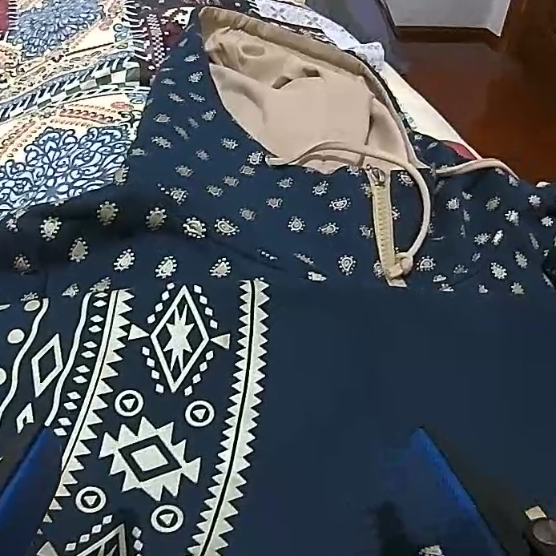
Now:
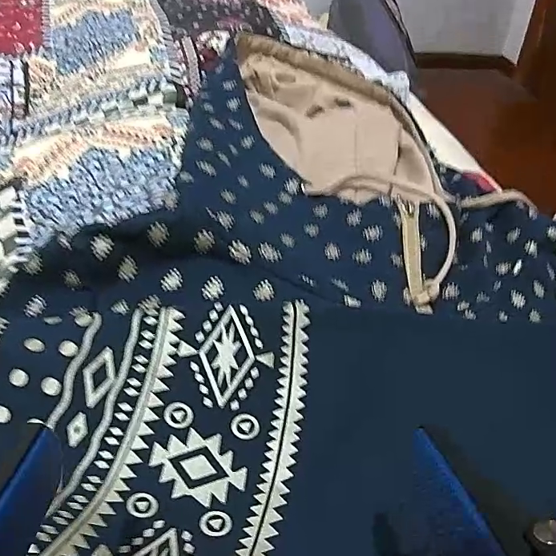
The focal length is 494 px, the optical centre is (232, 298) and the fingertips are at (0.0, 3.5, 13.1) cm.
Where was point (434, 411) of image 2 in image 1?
[409, 395]
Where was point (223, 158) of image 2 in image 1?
[181, 132]
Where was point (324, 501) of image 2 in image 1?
[285, 493]
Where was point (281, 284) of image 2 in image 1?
[240, 261]
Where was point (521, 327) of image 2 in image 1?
[503, 300]
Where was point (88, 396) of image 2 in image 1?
[36, 386]
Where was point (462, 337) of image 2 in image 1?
[438, 313]
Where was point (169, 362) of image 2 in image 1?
[119, 346]
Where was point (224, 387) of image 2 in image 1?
[177, 371]
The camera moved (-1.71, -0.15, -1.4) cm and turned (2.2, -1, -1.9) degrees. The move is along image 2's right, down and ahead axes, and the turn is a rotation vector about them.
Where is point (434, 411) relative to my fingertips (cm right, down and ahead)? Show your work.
Same point in image 1: (409, 395)
Lens distortion: too large to triangulate
Depth ≈ 22.3 cm
Right of the camera ≈ 9.9 cm
Down from the camera ≈ 5.5 cm
Offset = (right, down, depth) - fingertips = (9.9, 5.5, 22.3) - (0.0, 3.5, 13.1) = (9.9, 2.0, 9.2) cm
Between the fingers? no
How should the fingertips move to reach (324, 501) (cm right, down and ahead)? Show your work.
Same point in image 1: (285, 493)
Lens distortion: too large to triangulate
Depth ≈ 18.4 cm
Right of the camera ≈ 3.7 cm
Down from the camera ≈ 8.2 cm
Offset = (right, down, depth) - fingertips = (3.7, 8.2, 18.4) - (0.0, 3.5, 13.1) = (3.7, 4.7, 5.3) cm
Between the fingers? no
